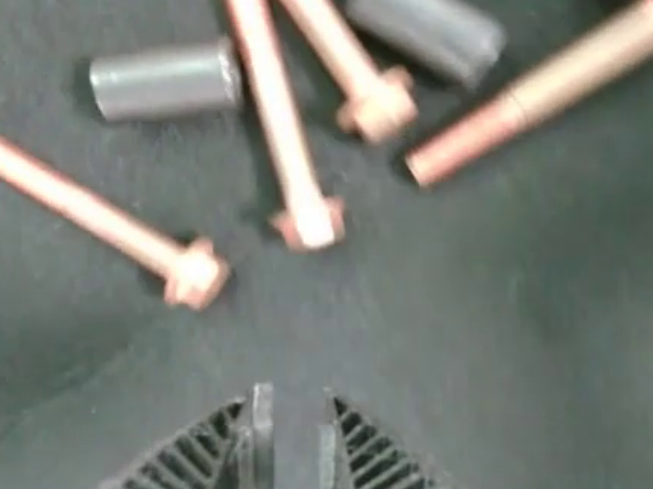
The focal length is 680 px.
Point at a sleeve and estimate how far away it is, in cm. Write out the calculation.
Location: (163, 79)
Edges: (93, 95), (239, 71)
Apparent size = √((239 - 93)² + (95 - 71)²) = 148 px
True size ≈ 3.6 cm
Distance from the camera = focal length · true size / apparent size = 680 · 3.6 / 148 = 16.5 cm
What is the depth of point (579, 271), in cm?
17.8
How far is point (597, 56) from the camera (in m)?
0.16
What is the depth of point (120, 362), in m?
0.20
